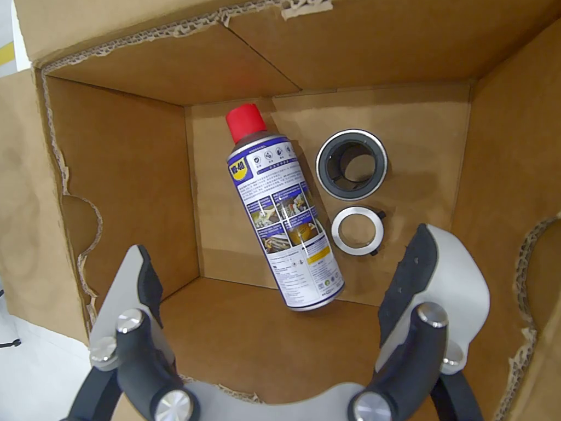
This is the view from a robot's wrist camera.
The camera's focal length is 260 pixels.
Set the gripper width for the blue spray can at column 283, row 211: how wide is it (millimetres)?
58 mm

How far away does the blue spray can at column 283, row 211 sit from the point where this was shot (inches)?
9.0 in

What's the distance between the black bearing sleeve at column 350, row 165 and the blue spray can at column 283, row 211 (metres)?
0.085 m

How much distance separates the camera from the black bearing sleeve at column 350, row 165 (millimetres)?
255 mm

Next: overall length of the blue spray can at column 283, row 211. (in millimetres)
196 mm

